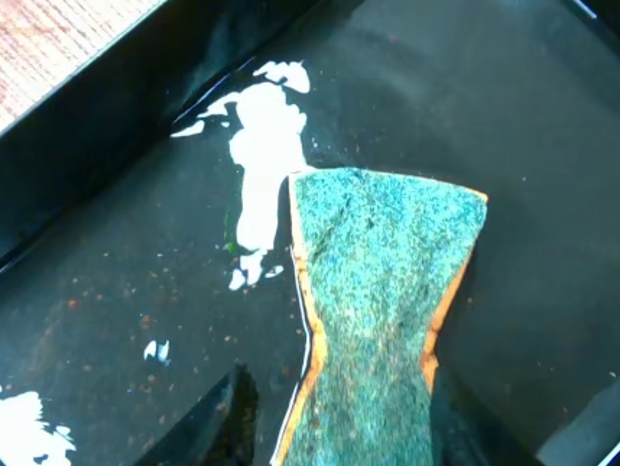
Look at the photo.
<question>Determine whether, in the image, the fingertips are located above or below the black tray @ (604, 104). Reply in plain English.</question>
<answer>In the image, the fingertips are below the black tray @ (604, 104).</answer>
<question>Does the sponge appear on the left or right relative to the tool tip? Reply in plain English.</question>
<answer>My answer: right.</answer>
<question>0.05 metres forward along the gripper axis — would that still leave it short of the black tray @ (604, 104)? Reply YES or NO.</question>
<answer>YES</answer>
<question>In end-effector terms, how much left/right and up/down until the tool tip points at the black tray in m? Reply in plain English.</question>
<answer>Translate 0.089 metres to the right and 0.040 metres up.</answer>
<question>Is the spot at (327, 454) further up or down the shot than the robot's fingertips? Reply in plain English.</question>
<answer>The spot at (327, 454) is further down in the shot.</answer>
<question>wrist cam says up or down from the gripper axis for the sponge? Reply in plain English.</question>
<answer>It has to go up to point at the sponge.</answer>
